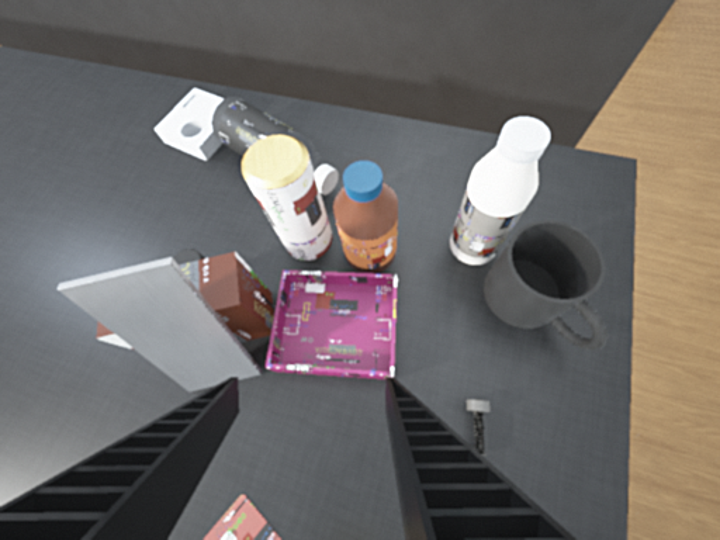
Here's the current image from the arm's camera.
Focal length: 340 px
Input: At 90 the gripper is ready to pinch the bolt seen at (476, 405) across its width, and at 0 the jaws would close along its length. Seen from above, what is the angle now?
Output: 84°.
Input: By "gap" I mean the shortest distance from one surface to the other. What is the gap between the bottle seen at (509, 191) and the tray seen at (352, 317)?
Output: 7.1 cm.
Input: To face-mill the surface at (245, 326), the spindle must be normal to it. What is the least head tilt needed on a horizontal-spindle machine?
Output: 0°.
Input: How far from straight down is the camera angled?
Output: 24°.
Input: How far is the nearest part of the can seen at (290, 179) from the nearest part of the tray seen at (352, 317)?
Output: 2.3 cm.
